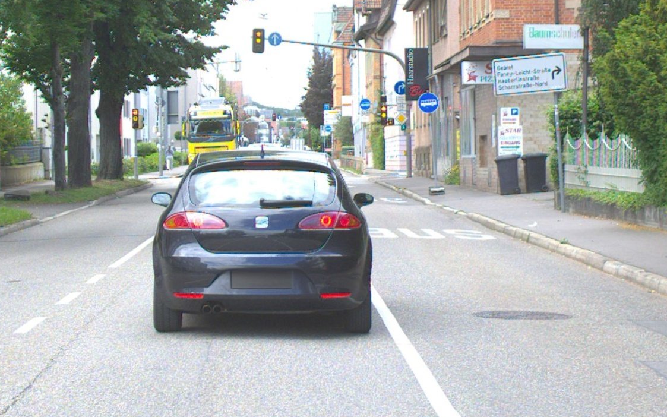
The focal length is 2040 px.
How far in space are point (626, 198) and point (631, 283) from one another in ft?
43.5

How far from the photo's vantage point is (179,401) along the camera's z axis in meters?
12.1

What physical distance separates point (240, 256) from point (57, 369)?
69.0 inches

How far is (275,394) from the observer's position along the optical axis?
490 inches

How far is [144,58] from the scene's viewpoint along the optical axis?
7177 centimetres

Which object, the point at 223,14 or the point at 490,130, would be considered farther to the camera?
the point at 223,14

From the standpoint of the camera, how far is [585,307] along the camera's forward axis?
19.4 metres

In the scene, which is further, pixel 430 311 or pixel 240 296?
pixel 430 311

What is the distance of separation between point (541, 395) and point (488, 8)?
50.5 m

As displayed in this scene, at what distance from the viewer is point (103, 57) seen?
6326cm

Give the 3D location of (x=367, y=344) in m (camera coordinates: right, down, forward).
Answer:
(0.26, 1.03, 15.61)

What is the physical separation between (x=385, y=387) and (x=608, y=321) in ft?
17.6

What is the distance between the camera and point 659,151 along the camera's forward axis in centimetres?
3242

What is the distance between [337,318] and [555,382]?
96.2 inches

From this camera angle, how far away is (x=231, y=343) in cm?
1558

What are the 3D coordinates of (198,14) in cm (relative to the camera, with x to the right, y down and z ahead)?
(-497, -706, 7437)

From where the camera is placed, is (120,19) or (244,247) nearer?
(244,247)

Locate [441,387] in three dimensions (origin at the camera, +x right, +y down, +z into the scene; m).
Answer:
(0.68, 1.13, 12.99)

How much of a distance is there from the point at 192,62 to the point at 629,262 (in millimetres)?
50777

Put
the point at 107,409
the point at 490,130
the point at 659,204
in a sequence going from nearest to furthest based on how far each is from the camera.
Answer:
the point at 107,409, the point at 659,204, the point at 490,130

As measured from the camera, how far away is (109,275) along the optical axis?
24197 millimetres

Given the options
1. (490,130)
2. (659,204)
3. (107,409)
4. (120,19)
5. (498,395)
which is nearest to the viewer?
(107,409)

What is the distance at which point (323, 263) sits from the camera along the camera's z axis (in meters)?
15.0
